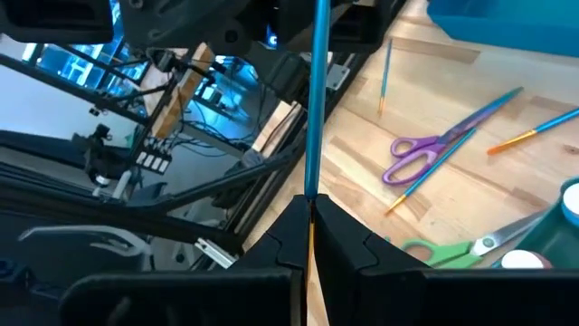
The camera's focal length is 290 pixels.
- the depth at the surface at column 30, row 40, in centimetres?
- 12 cm
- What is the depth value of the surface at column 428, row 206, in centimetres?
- 40 cm
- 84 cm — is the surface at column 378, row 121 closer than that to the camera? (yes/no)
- yes
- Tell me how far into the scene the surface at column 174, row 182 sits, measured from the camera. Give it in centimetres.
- 174 cm
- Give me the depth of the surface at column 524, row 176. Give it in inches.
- 13 in
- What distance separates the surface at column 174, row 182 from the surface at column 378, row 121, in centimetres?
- 150 cm
